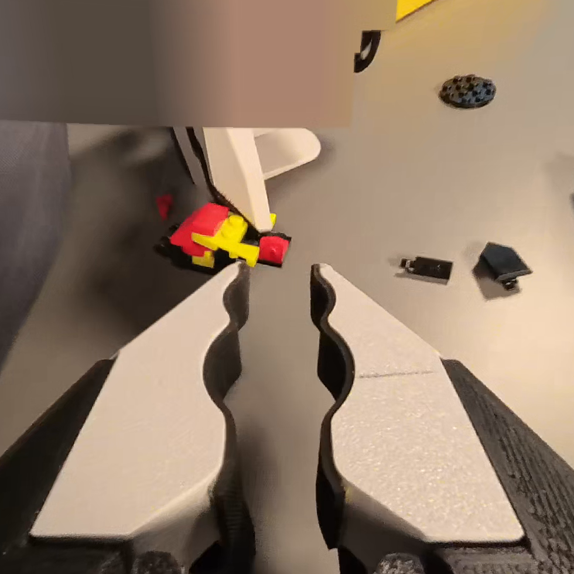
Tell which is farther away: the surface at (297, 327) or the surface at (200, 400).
The surface at (297, 327)
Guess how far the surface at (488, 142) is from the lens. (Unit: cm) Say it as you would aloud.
Twenty-seven centimetres
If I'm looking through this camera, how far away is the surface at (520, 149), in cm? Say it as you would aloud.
Twenty-six centimetres
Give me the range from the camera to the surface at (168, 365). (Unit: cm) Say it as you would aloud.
Nine centimetres
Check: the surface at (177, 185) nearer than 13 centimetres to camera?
No
